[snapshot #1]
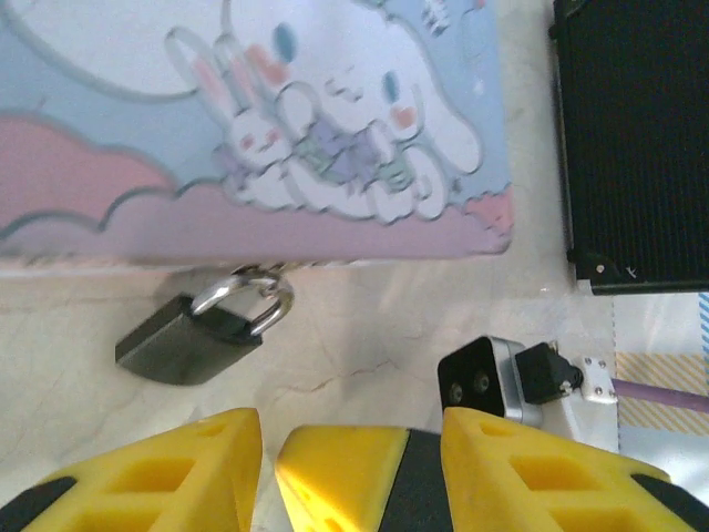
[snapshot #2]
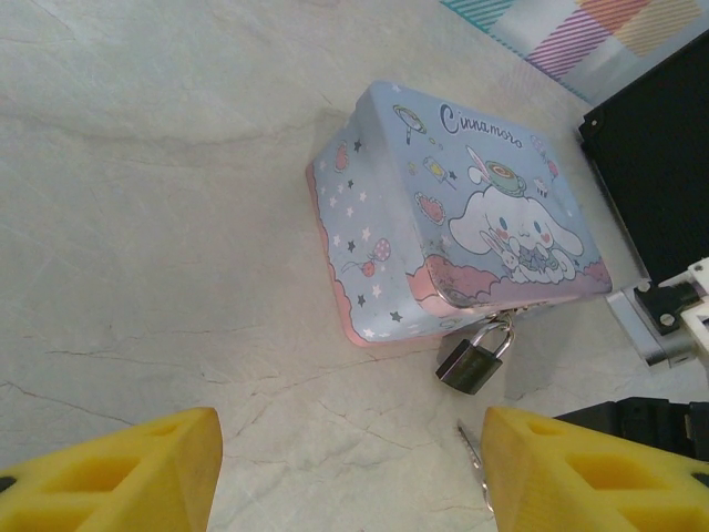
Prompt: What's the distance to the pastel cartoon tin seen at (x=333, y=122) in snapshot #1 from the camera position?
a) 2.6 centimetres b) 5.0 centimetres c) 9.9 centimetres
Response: c

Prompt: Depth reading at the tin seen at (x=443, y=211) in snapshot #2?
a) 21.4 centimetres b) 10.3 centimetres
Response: a

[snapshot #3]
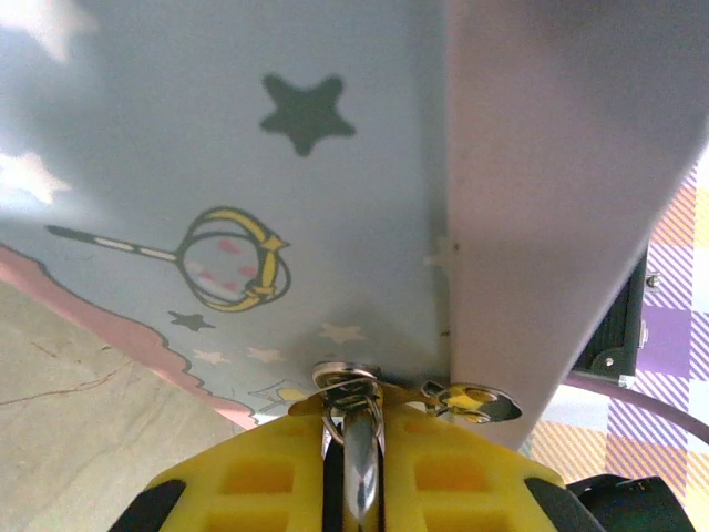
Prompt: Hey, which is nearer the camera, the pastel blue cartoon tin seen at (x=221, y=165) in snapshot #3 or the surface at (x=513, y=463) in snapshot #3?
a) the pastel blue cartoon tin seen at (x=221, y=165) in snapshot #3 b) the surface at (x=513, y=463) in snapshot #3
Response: a

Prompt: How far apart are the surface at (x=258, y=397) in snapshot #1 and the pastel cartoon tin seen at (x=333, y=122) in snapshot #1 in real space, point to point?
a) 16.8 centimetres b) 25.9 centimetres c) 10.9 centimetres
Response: c

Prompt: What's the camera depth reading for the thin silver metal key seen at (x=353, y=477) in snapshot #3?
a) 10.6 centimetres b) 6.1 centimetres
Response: b

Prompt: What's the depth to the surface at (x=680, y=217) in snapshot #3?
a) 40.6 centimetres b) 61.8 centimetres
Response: b

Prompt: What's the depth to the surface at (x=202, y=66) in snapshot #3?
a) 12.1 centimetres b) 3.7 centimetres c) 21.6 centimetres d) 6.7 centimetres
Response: b

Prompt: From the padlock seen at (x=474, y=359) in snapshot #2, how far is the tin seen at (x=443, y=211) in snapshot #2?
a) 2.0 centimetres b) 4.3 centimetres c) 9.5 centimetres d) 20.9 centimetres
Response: c

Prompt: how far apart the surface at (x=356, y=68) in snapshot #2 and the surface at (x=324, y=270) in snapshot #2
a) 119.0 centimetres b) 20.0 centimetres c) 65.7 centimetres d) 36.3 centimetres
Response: b

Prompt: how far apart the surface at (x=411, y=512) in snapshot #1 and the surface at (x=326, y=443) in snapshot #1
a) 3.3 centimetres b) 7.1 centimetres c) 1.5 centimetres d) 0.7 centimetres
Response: a

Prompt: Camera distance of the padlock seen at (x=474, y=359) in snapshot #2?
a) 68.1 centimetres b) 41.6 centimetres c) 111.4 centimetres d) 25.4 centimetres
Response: d

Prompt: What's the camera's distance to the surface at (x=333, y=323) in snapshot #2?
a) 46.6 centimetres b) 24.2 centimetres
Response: b

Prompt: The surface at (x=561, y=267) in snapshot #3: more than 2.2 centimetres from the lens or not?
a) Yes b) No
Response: a

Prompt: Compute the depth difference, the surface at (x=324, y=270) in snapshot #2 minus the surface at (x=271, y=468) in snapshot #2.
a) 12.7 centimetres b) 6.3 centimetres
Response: b

